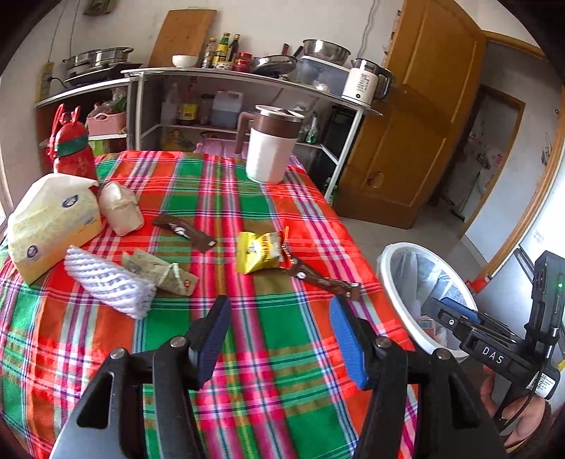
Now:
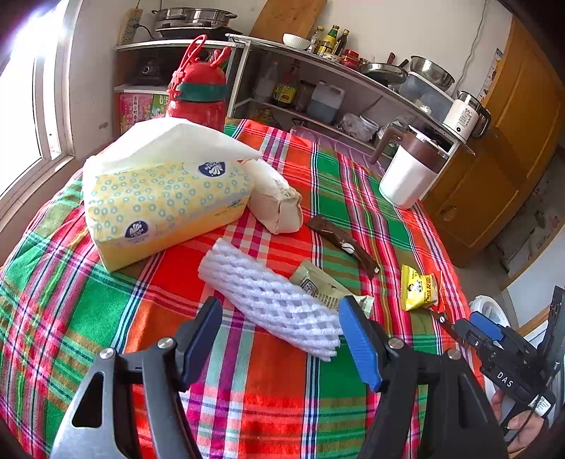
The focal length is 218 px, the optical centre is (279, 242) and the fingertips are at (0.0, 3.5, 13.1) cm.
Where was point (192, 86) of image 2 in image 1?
[64, 144]
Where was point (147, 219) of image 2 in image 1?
[36, 243]
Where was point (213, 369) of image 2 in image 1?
[76, 334]
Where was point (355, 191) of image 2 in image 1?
[213, 182]
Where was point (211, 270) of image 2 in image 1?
[69, 267]
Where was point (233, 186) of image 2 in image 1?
[81, 209]
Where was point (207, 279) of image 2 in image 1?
[70, 274]
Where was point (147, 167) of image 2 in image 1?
[37, 212]
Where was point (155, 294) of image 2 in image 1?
[48, 292]
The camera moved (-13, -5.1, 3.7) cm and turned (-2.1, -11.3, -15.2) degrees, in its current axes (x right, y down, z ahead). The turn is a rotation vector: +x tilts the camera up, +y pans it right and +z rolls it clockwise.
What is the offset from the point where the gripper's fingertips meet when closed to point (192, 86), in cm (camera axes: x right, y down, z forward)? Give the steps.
Same point in image 1: (64, 144)
Lens distortion: too large to triangulate
Depth by eye ≈ 17.3 cm
Right of the camera ≈ -9.2 cm
Down from the camera ≈ -16.6 cm
From the fingertips = (right, down, depth) − fingertips = (-9.2, -16.6, 17.3) − (0.0, 3.5, 13.1) = (-9.2, -20.1, 4.2) cm
Between the fingers? no
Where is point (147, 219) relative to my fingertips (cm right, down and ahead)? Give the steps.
Same point in image 1: (36, 243)
Lens distortion: too large to triangulate
Depth by eye ≈ 12.1 cm
Right of the camera ≈ -8.4 cm
Down from the camera ≈ -1.5 cm
From the fingertips = (right, down, depth) − fingertips = (-8.4, -1.5, 12.1) − (0.0, 3.5, 13.1) = (-8.4, -5.0, -1.0) cm
Between the fingers? no
